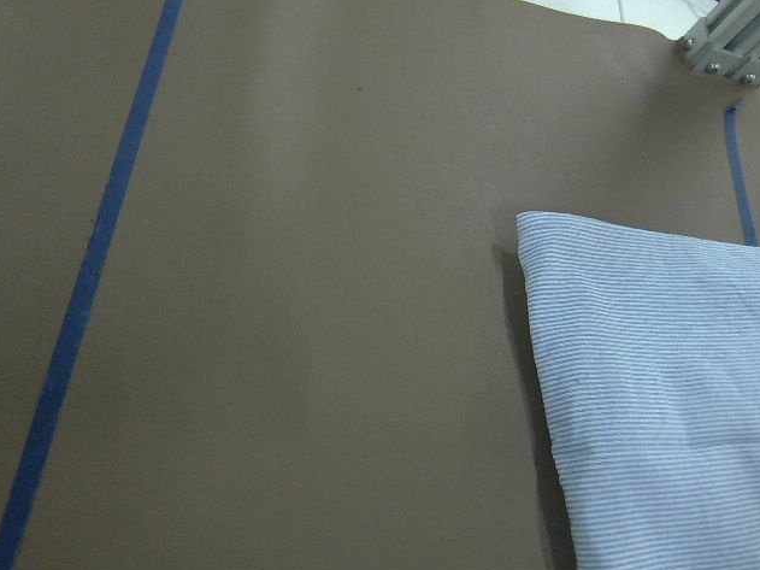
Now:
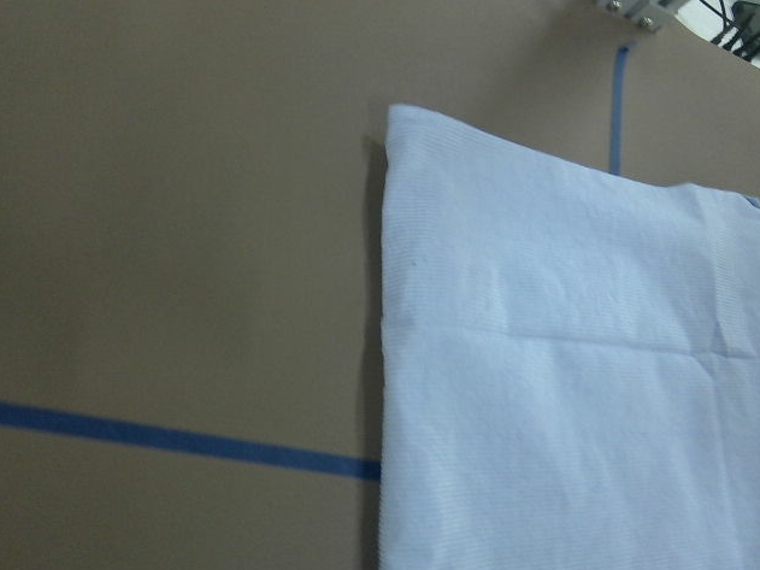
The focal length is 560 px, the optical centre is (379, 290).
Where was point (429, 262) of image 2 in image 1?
[590, 377]
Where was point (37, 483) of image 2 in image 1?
out of view
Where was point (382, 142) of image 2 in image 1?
[514, 252]
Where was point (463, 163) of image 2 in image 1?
[600, 261]
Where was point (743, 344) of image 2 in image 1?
out of view
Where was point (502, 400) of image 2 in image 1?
[702, 525]
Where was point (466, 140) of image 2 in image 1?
[598, 236]
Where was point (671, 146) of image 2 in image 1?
out of view
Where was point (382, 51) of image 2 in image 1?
[497, 159]
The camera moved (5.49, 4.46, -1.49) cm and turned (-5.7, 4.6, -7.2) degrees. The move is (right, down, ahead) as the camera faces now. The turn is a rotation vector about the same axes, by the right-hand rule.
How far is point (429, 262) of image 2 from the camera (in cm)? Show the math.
Match in image 1: (590, 377)
Lens distortion: small
With the camera's turn undone = (590, 377) rotated by (5.7, -4.6, 7.2) degrees = (529, 341)
Shift in x = 529 - 429 = 100 px
Pixels from centre = 529 - 379 = 150 px
Depth = (focal length * move right - pixels from centre * move ahead) / shift = (560 * 5.49 - 150 * (-1.49)) / 100 = (3074.4 - (-223.5)) / 100 = 3297.9 / 100 = 33.0 cm
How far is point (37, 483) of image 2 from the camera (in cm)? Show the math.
Match in image 1: out of view, so can't triangulate
Depth by eye ~ 23.1 cm
